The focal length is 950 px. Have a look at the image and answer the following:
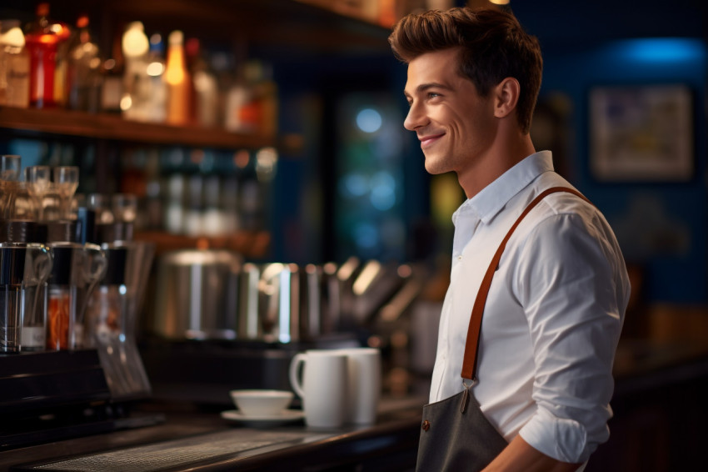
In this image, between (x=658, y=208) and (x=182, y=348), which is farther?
(x=658, y=208)

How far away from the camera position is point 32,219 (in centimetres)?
204

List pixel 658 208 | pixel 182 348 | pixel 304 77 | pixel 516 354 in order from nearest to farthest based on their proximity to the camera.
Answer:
pixel 516 354 → pixel 182 348 → pixel 658 208 → pixel 304 77

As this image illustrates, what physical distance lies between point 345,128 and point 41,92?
5140mm

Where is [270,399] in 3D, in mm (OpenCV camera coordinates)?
(-195, 380, 2227)

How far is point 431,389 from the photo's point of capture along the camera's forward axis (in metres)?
1.64

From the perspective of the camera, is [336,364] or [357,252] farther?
[357,252]

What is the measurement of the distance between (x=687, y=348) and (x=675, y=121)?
6.11 ft

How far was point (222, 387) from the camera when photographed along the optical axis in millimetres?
2529

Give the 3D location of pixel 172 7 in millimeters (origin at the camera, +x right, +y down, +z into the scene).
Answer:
(-582, -731, 3049)

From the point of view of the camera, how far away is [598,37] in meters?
5.38

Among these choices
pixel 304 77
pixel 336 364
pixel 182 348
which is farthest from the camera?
pixel 304 77

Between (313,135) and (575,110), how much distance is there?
2.23 meters

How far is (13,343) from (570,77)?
478cm

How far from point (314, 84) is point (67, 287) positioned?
5.51 meters

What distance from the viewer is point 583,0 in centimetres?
539

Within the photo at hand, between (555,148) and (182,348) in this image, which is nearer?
(182,348)

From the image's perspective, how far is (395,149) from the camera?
7.46 meters

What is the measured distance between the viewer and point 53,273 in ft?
6.68

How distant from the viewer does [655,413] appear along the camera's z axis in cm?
365

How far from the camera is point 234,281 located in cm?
277

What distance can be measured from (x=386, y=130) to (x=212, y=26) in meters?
4.10

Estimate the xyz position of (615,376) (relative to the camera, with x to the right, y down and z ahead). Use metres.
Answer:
(0.87, 0.46, 3.15)
